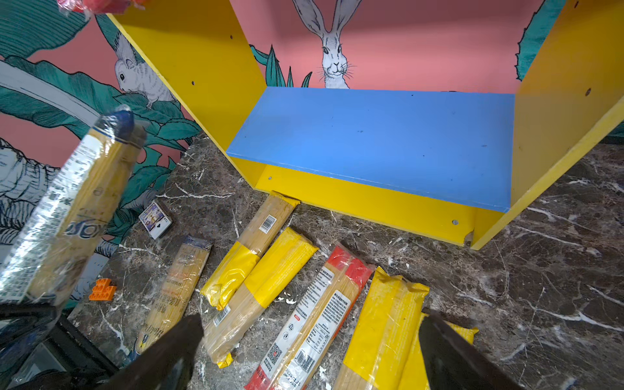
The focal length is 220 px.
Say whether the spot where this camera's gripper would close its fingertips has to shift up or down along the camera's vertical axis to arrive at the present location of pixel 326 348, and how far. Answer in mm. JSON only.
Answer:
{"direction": "down", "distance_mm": 178}

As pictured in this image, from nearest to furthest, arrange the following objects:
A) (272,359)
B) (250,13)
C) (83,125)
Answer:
1. (272,359)
2. (250,13)
3. (83,125)

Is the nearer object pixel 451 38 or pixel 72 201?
pixel 72 201

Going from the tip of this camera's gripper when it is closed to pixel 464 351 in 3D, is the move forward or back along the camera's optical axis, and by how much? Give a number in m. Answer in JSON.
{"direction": "back", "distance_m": 0.024}

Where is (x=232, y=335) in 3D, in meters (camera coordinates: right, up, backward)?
(-0.138, -0.227, -0.395)

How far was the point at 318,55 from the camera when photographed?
0.54 m

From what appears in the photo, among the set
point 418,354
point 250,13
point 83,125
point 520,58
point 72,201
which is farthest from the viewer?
point 83,125

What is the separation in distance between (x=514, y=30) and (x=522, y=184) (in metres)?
0.30

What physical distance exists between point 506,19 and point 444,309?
0.47 meters

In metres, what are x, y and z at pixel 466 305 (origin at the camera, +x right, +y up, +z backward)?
(0.257, -0.160, -0.356)

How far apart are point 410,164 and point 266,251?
332 millimetres

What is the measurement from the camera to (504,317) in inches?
13.25

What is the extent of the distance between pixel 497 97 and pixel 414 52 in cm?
18.6

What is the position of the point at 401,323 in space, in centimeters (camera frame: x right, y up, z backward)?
(14.3, -17.8, -33.9)

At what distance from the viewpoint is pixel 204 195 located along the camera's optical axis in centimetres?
63.2

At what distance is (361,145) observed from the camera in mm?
383

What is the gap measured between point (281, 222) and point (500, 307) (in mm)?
410

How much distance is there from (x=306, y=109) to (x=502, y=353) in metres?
0.51

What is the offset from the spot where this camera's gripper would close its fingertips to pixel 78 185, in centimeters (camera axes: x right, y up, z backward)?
(-24.6, 6.6, -13.7)

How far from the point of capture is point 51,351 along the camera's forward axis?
517 millimetres

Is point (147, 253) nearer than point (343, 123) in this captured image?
No

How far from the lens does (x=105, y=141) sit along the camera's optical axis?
241 mm

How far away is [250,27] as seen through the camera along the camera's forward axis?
0.54 metres

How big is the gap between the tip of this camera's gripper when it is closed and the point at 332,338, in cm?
32.0

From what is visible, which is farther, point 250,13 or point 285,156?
point 250,13

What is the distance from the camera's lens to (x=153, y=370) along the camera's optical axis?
0.07 meters

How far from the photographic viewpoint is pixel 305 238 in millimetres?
460
